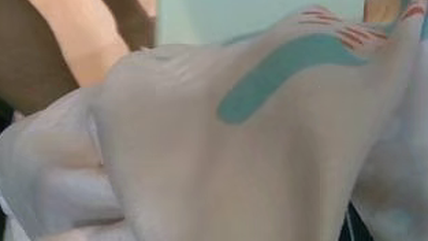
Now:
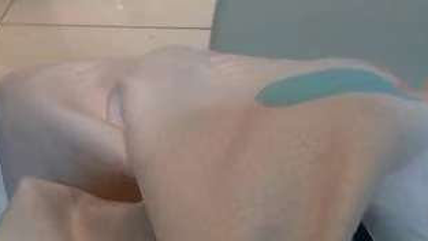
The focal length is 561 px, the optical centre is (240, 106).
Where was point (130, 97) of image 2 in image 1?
moved
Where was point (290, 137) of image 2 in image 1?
moved
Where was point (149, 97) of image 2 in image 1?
moved
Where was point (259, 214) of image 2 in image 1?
moved
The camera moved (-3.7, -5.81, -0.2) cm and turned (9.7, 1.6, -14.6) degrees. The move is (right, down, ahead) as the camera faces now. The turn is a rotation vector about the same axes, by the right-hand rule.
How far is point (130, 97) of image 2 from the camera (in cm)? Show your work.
Match in image 1: it moved, so can't triangulate
Depth ~ 11.4 cm
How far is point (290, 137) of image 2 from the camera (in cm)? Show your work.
Match in image 1: it moved, so can't triangulate
Depth ~ 7.8 cm
